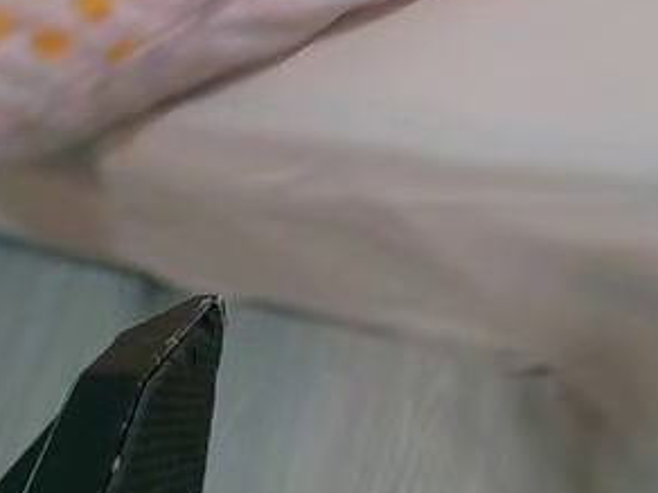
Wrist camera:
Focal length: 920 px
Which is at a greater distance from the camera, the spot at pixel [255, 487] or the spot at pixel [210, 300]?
the spot at pixel [255, 487]
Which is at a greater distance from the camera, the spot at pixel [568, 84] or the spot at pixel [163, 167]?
the spot at pixel [163, 167]
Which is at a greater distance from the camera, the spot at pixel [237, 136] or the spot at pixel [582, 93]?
the spot at pixel [237, 136]
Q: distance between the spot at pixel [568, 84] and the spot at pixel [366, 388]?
approx. 0.561 m
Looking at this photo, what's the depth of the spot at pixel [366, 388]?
approx. 0.853 m
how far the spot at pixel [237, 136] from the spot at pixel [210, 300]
approx. 0.289 m
